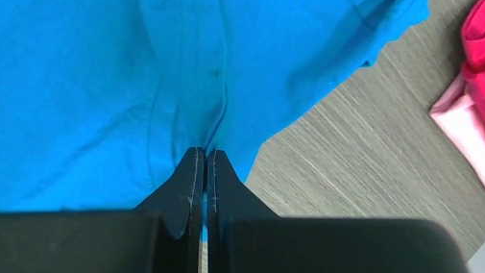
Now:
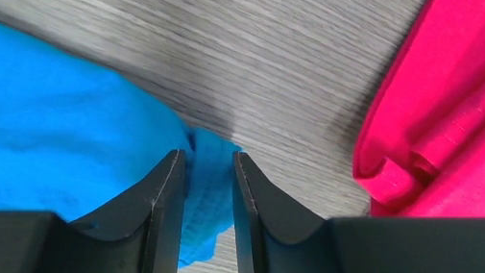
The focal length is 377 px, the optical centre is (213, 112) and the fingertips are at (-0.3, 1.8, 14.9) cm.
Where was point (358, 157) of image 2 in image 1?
[466, 31]
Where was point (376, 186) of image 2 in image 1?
[478, 48]
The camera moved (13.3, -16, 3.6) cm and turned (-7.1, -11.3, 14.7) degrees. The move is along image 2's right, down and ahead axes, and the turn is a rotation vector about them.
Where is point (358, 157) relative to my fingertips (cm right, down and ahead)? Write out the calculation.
Match in image 1: (466, 31)
Lens distortion: small
Corrected for the turn = (466, 31) rotated by (7.1, 11.3, -14.7) degrees = (565, -126)
Disparity in y = -126 - 157 = -283 px
Pixels from centre = -126 - 112 = -238 px
Depth = (focal length * move down - pixels from centre * move ahead) / disparity = (377 * (-16) - (-238) * 3.6) / (-283) = (-6032 - (-856.8)) / (-283) = -5175.2 / (-283) = 18.3 cm
Right of the camera = (x - centre x) * depth / focal length = (358 - 213) * 18.3 / 377 = 7.0 cm
Down from the camera = (y - centre y) * depth / focal length = (157 - 112) * 18.3 / 377 = 2.2 cm
Offset = (right, down, depth) - fingertips = (7.0, 2.2, 18.3) - (-0.3, 1.8, 14.9) = (7.3, 0.4, 3.4) cm
Is that point where the fingertips would close? no
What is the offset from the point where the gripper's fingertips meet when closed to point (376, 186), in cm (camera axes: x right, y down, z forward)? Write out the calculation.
Match in image 1: (478, 48)
Lens distortion: small
Corrected for the turn = (478, 48) rotated by (7.1, 11.3, -14.7) degrees = (585, -110)
Disparity in y = -110 - 186 = -296 px
Pixels from centre = -110 - 112 = -222 px
Depth = (focal length * move down - pixels from centre * move ahead) / disparity = (377 * (-16) - (-222) * 3.6) / (-296) = (-6032 - (-799.2)) / (-296) = -5232.8 / (-296) = 17.7 cm
Right of the camera = (x - centre x) * depth / focal length = (376 - 213) * 17.7 / 377 = 7.7 cm
Down from the camera = (y - centre y) * depth / focal length = (186 - 112) * 17.7 / 377 = 3.5 cm
Offset = (right, down, depth) - fingertips = (7.7, 3.5, 17.7) - (-0.3, 1.8, 14.9) = (8.0, 1.7, 2.8) cm
Is that point where the fingertips would close? no
